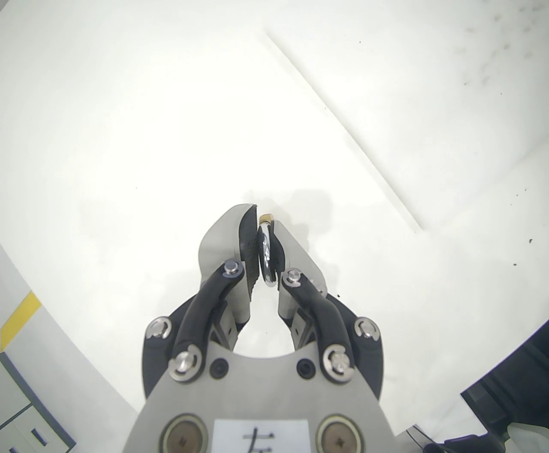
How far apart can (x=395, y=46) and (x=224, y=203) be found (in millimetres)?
177

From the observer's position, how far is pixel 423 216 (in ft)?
0.519

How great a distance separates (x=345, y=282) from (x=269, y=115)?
0.481 ft

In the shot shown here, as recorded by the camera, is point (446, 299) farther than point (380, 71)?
Yes

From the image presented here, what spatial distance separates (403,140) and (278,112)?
0.097m

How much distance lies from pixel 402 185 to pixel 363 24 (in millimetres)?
126

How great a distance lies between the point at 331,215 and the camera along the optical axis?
0.162 meters

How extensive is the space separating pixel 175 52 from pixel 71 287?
0.230 meters

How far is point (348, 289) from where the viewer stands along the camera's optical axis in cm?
17.0

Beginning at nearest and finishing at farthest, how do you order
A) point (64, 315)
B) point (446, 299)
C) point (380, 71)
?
1. point (380, 71)
2. point (446, 299)
3. point (64, 315)

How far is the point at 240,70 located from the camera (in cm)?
15.3

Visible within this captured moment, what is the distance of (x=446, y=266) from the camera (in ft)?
0.533

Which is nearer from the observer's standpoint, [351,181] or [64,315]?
[351,181]

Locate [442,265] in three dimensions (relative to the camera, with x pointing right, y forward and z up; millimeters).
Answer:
(145, 163, -32)

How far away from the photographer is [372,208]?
16.0 centimetres

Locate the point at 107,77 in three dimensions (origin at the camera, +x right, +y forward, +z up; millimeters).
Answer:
(-134, 160, 125)

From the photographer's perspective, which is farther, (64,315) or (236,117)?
(64,315)

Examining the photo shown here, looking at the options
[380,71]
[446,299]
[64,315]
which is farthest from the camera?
[64,315]

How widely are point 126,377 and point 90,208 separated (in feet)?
0.560

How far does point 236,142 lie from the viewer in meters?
0.160

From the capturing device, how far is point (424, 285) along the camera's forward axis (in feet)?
0.543

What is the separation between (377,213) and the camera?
160 millimetres

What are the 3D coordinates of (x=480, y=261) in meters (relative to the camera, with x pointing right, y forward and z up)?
(0.179, 0.160, -0.029)
